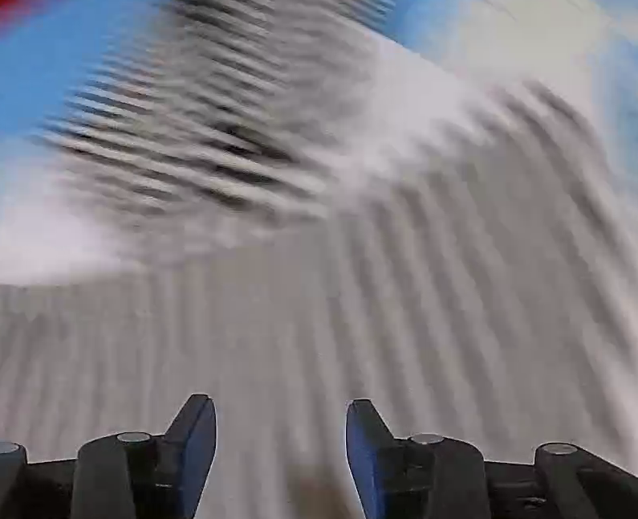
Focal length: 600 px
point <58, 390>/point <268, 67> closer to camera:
point <58, 390>
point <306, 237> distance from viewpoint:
30cm
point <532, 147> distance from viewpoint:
28cm
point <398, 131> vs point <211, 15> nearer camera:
point <398, 131>
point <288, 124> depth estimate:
33cm
